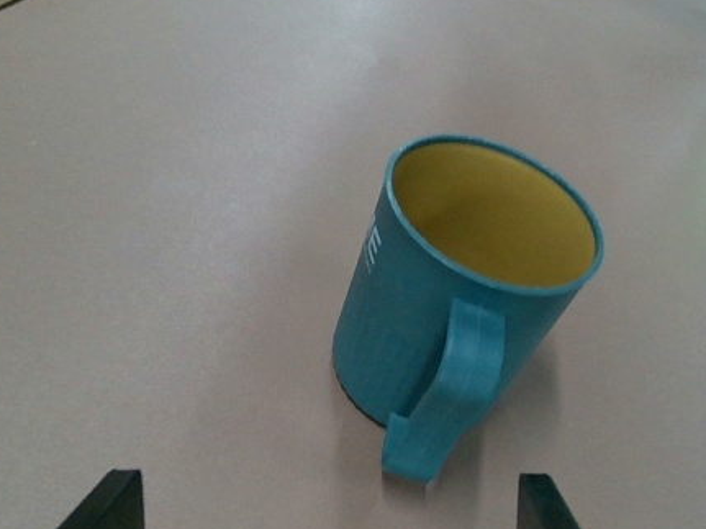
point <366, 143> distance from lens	40 cm
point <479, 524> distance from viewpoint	24 cm
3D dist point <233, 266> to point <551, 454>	16 cm
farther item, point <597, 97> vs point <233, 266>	point <597, 97>
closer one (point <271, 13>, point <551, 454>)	point <551, 454>
